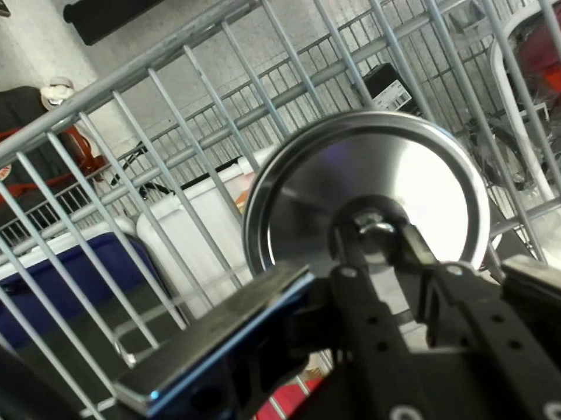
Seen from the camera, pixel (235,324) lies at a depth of ten centimetres.
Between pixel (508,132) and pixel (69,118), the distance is fifty-nine centimetres.
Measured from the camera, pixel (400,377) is eight centimetres away.
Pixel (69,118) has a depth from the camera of twenty-one centimetres.
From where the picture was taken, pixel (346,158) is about eighteen centimetres away.
